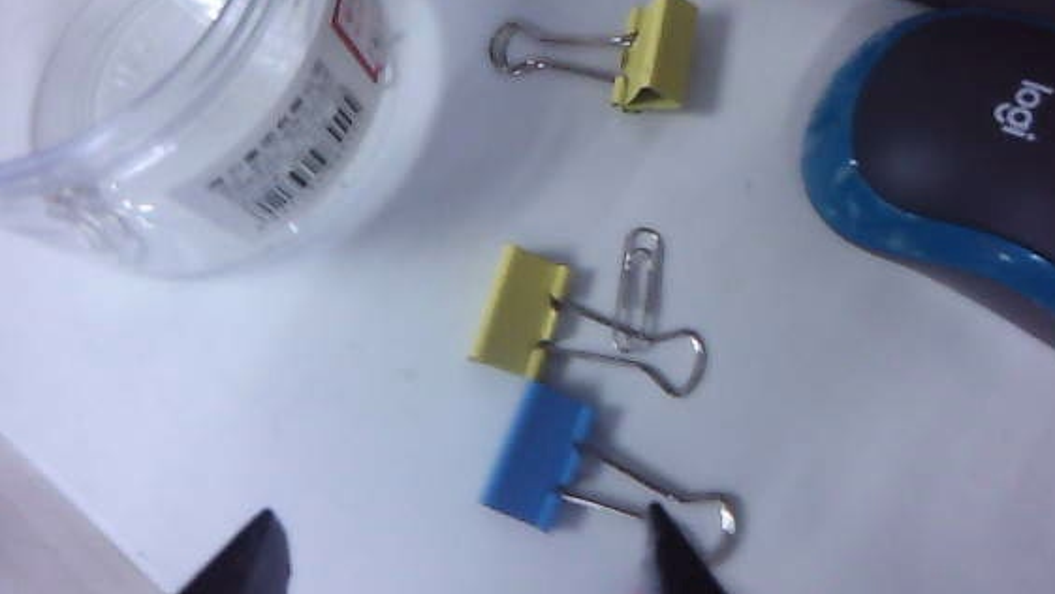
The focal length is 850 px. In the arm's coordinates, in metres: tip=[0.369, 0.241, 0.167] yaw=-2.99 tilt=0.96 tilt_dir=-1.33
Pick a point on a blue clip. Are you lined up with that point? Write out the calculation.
Blue clip: pixel (542, 453)
Where the gripper would land if it went straight down: (563, 535)
Offset right in the image ≈ -0.003 m
Offset up in the image ≈ 0.016 m
Image right, in the arm's axes = (cos(yaw), sin(yaw)) = (cos(-2.99), sin(-2.99)) = (-0.989, -0.151)
Image up, in the arm's axes = (-sin(yaw), cos(yaw)) = (0.151, -0.989)
Move = offset right × image right + offset up × image up = -0.003 × (-0.989, -0.151) + 0.016 × (0.151, -0.989) = (0.005, -0.015) m
Goal = tip + move = (0.369, 0.241) + (0.005, -0.015) = (0.374, 0.226) m
Distance to move = √(0.005² + (-0.015)²) = 0.016 m
Lined up (within 0.02 m)? 0.016 < 0.02, so yes
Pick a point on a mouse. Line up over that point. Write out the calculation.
Mouse: pixel (992, 188)
Where the gripper would land if it went straight down: (563, 535)
Offset right in the image ≈ 0.078 m
Offset up in the image ≈ 0.056 m
Image right, in the arm's axes = (cos(yaw), sin(yaw)) = (cos(-2.99), sin(-2.99)) = (-0.989, -0.151)
Image up, in the arm's axes = (-sin(yaw), cos(yaw)) = (0.151, -0.989)
Move = offset right × image right + offset up × image up = 0.078 × (-0.989, -0.151) + 0.056 × (0.151, -0.989) = (-0.069, -0.067) m
Goal = tip + move = (0.369, 0.241) + (-0.069, -0.067) = (0.300, 0.174) m
Distance to move = √((-0.069)² + (-0.067)²) = 0.096 m
Lined up already (within 0.02 m)? 0.096 ≥ 0.02, so no
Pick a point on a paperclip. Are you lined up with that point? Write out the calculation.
Paperclip: pixel (642, 282)
Where the gripper would land if it went straight down: (563, 535)
Offset right in the image ≈ 0.018 m
Offset up in the image ≈ 0.051 m
Image right, in the arm's axes = (cos(yaw), sin(yaw)) = (cos(-2.99), sin(-2.99)) = (-0.989, -0.151)
Image up, in the arm's axes = (-sin(yaw), cos(yaw)) = (0.151, -0.989)
Move = offset right × image right + offset up × image up = 0.018 × (-0.989, -0.151) + 0.051 × (0.151, -0.989) = (-0.010, -0.053) m
Goal = tip + move = (0.369, 0.241) + (-0.010, -0.053) = (0.359, 0.188) m
Distance to move = √((-0.010)² + (-0.053)²) = 0.054 m
Lined up (within 0.02 m)? 0.054 ≥ 0.02, so no
